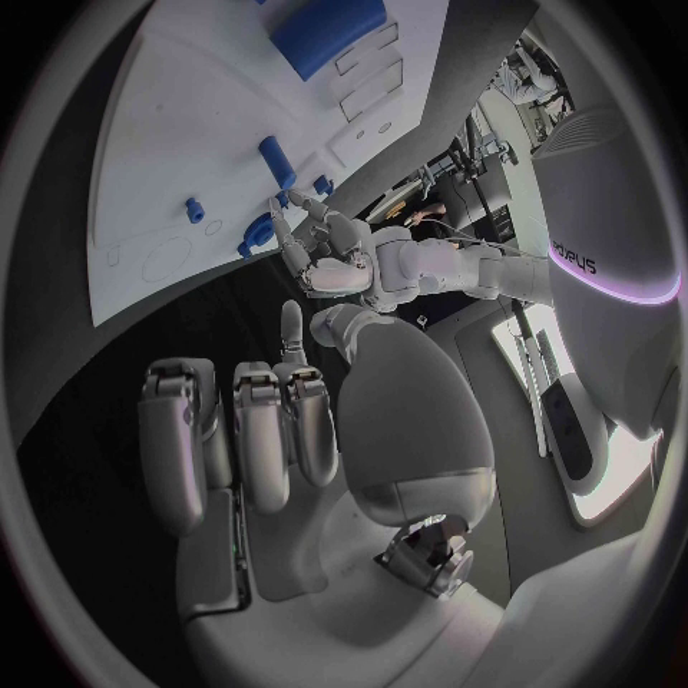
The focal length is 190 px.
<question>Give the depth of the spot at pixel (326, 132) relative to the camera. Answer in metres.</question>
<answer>~0.17 m.</answer>
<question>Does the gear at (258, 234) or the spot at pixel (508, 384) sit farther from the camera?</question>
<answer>The spot at pixel (508, 384).</answer>
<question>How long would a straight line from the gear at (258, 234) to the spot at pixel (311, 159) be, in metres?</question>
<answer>~0.12 m.</answer>
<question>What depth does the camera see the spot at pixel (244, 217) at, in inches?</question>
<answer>~8 in.</answer>
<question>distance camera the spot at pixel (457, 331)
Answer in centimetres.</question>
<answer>~267 cm.</answer>
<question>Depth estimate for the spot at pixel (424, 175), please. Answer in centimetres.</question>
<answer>~125 cm.</answer>
